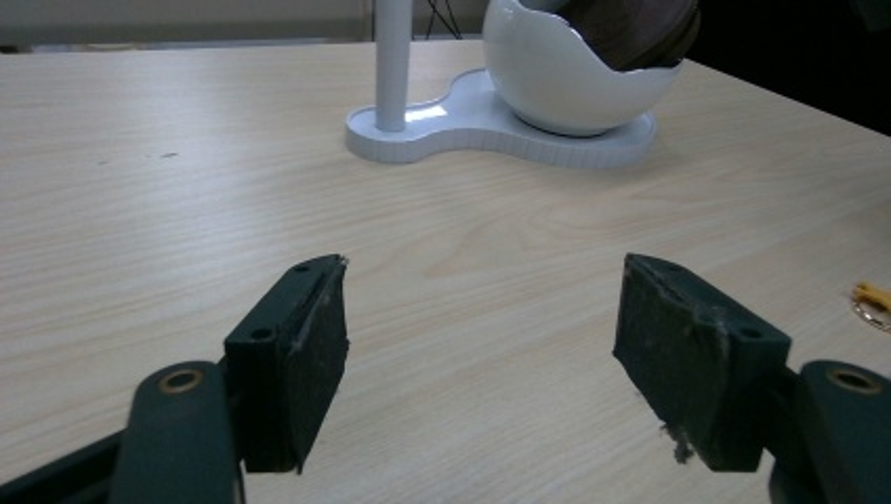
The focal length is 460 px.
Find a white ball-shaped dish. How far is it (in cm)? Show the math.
Pixel: (564, 91)
Endpoints: (485, 28), (640, 113)
Span in pixels = √((640 − 485)² + (113 − 28)²) = 177 px
Physical span ≈ 11.5 cm
Depth = focal length × physical span / span in pixels = 460 × 11.5 / 177 = 29.9 cm
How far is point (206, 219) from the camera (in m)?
0.228
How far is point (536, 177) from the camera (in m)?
0.298
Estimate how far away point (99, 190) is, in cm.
23.8
